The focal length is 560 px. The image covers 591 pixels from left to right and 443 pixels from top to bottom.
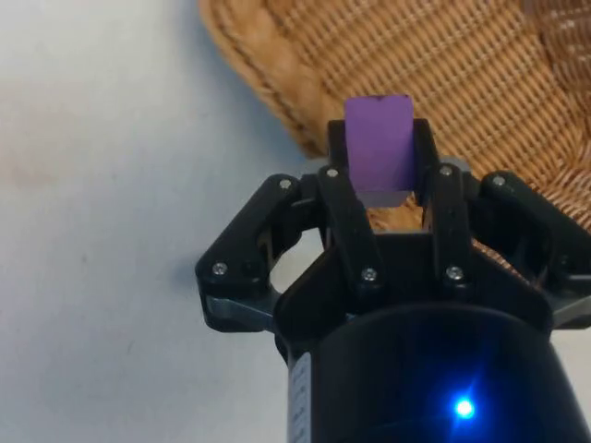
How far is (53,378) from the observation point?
450 mm

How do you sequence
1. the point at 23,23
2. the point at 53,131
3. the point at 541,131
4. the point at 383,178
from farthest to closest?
the point at 541,131 → the point at 53,131 → the point at 23,23 → the point at 383,178

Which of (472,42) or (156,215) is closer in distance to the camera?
(472,42)

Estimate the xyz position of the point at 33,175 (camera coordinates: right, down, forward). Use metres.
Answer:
(-0.173, -0.037, 0.372)

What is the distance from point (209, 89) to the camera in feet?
1.183

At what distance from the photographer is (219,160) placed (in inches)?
15.07

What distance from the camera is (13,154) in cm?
36.4

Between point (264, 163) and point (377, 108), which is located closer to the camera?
point (377, 108)

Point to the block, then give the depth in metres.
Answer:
(379, 145), 0.208 metres

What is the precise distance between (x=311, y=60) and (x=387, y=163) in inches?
6.57

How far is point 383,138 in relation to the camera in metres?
0.208

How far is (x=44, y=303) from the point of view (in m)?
0.417

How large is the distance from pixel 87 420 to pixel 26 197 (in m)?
0.206

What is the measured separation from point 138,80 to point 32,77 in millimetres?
62

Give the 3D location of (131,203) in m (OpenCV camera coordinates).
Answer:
(-0.115, -0.019, 0.389)

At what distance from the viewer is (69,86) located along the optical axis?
0.349 meters

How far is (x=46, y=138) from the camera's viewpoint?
36.2cm

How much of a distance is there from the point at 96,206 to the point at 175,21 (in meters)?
0.135
